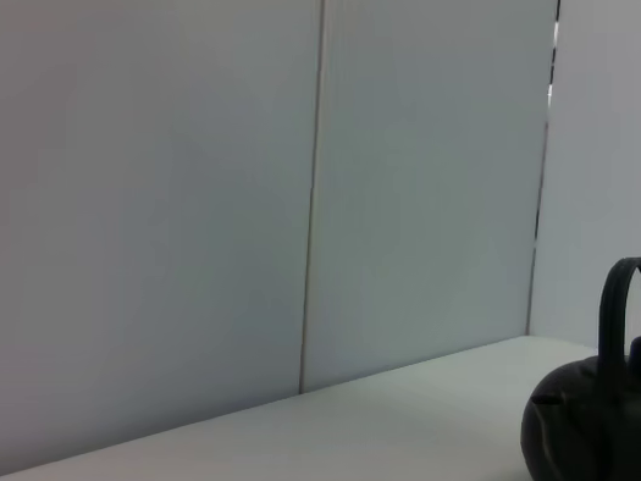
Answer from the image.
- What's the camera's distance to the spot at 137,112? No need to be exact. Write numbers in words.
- twenty inches
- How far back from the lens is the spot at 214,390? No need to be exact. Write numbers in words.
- twenty-three inches
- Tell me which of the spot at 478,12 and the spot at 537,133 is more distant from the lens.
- the spot at 537,133
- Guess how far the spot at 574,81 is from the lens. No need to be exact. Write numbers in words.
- thirty-five inches
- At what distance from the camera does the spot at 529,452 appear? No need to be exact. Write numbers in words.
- eighteen inches
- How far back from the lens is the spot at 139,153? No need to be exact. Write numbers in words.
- twenty inches
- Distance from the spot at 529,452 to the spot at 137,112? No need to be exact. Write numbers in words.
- thirteen inches
